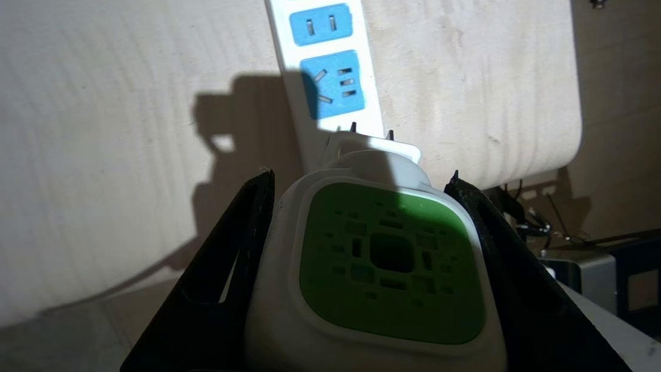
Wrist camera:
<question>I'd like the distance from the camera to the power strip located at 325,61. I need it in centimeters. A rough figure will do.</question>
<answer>23 centimeters.</answer>
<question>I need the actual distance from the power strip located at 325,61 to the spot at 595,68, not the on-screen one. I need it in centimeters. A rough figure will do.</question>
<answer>103 centimeters.</answer>
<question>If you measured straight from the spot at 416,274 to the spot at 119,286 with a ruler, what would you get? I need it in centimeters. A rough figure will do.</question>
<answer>24 centimeters.</answer>
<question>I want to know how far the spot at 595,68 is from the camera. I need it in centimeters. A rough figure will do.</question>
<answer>98 centimeters.</answer>
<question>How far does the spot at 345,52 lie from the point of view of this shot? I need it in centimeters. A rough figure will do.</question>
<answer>23 centimeters.</answer>
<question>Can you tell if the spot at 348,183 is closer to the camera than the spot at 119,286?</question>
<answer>Yes.</answer>
